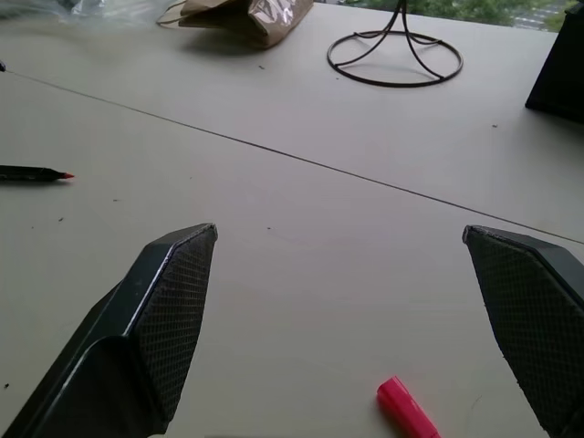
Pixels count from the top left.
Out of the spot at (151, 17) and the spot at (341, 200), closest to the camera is the spot at (341, 200).
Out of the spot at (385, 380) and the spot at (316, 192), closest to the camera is the spot at (385, 380).
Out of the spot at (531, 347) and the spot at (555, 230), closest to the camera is the spot at (531, 347).
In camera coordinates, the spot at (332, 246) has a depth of 227 mm.
